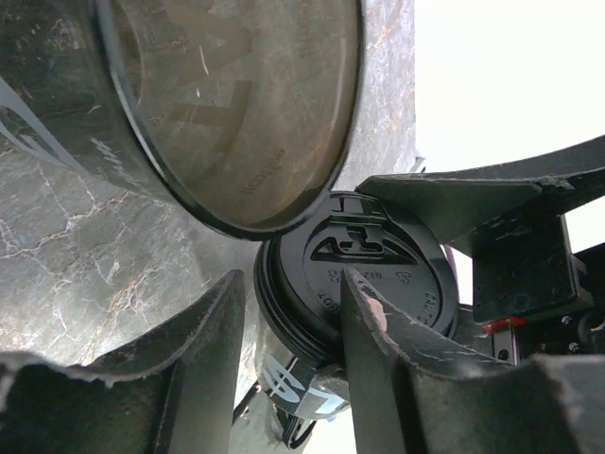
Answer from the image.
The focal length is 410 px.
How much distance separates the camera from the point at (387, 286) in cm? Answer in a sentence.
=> That's 16.5cm.
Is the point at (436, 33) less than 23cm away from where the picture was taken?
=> no
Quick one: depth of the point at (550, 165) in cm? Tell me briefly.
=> Maybe 17.2cm.
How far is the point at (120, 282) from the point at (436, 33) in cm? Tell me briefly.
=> Approximately 47.2cm.
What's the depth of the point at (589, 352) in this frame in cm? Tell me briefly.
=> Roughly 15.7cm.
